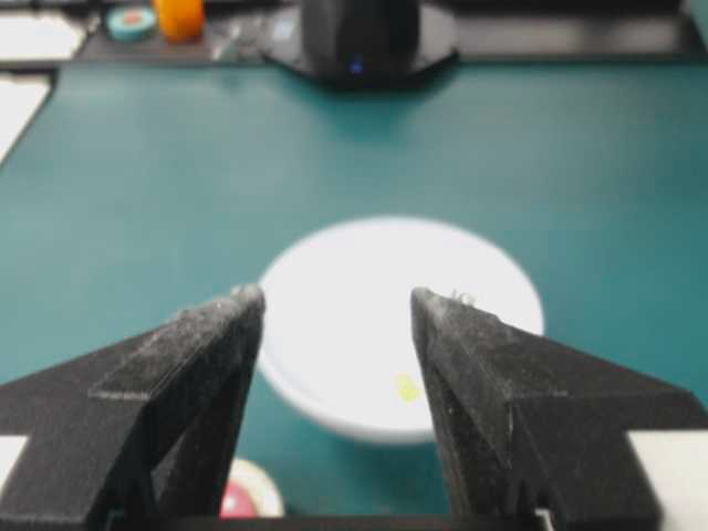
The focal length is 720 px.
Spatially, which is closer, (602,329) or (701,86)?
(602,329)

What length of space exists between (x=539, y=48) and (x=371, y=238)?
1.285 feet

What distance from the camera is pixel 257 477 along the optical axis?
349 mm

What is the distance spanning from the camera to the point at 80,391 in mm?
89

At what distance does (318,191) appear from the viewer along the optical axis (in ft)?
1.93

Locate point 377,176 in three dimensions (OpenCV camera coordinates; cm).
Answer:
(2.4, -8.4, 60.2)

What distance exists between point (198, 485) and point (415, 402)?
29.2cm

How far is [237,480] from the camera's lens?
13.81 inches

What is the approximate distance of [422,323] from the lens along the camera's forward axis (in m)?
0.14

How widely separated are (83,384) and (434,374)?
6.5cm

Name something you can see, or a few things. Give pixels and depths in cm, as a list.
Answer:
- bowl [333,333]: 43.8 cm
- block [408,387]: 41.0 cm

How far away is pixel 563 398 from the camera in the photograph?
3.35 inches

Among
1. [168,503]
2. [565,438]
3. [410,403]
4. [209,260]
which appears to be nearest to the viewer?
[565,438]

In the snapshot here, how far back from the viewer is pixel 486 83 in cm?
71.9

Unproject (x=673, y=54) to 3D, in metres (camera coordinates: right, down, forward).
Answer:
(0.326, -0.223, 0.722)

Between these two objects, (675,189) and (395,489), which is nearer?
(395,489)

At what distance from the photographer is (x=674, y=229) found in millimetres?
546

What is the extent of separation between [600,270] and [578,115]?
214 mm
